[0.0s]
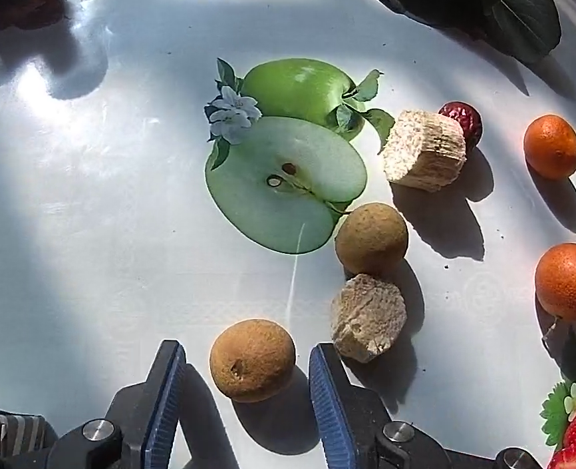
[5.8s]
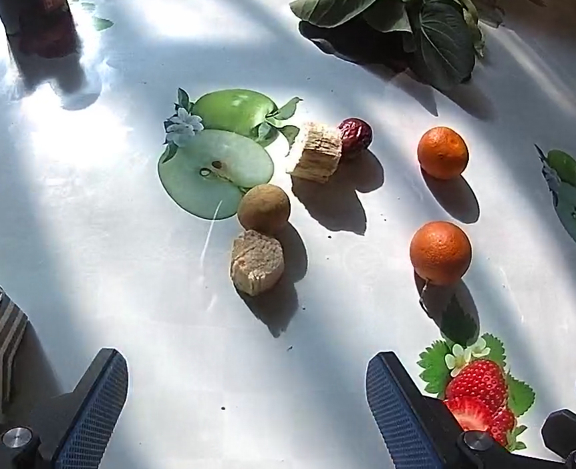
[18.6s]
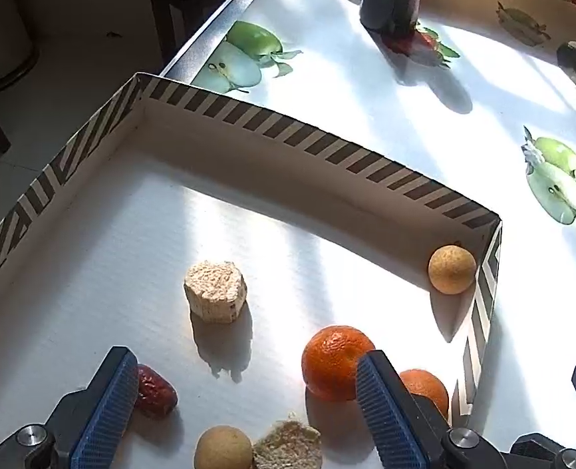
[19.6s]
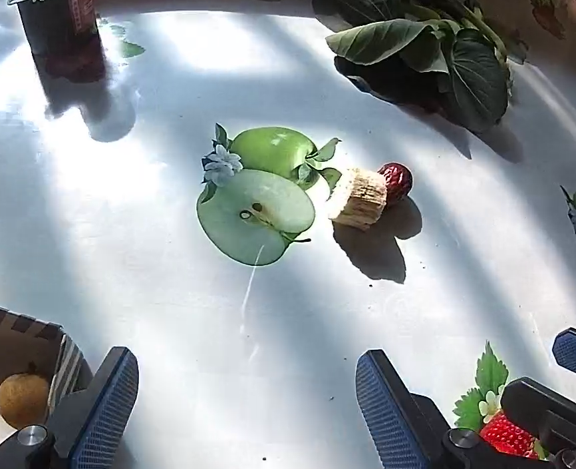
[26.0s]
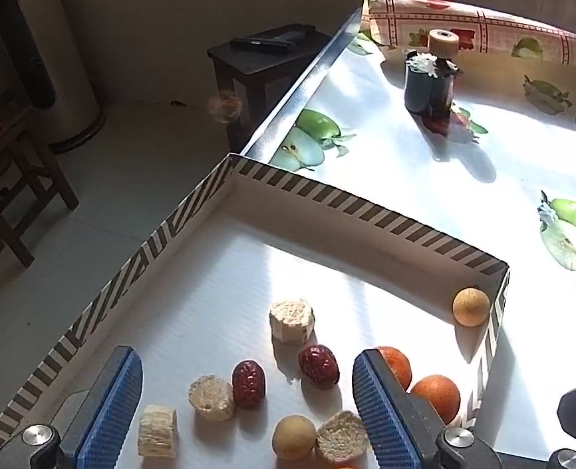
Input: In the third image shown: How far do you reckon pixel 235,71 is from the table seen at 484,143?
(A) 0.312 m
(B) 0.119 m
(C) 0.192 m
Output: C
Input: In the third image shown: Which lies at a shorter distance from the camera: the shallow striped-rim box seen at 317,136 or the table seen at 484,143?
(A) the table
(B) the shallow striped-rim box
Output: B
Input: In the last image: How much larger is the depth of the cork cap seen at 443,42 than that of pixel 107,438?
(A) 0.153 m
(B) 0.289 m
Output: B
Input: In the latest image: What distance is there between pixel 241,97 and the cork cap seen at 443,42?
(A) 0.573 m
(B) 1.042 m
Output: B
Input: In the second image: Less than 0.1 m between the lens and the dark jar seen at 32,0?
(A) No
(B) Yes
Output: A
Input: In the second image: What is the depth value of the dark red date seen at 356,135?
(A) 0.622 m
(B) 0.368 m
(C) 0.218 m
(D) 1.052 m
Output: C
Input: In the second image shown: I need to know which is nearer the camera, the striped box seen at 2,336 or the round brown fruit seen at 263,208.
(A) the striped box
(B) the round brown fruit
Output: A
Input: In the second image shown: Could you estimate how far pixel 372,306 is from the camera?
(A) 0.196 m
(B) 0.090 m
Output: A
